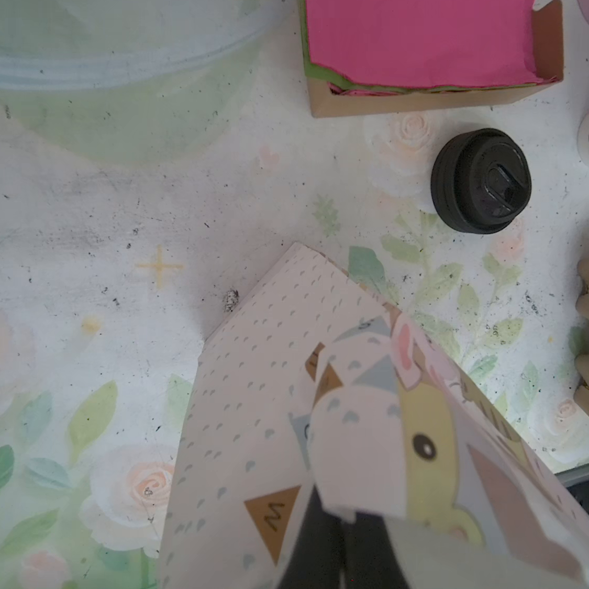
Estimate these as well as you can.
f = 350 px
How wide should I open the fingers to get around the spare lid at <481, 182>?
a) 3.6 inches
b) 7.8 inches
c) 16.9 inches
a
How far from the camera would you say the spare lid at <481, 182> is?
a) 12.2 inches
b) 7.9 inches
a
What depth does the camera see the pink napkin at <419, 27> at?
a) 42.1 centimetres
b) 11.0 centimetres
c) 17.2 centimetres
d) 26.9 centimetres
d
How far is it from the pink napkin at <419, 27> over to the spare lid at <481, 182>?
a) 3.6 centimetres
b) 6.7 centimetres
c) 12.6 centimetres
c
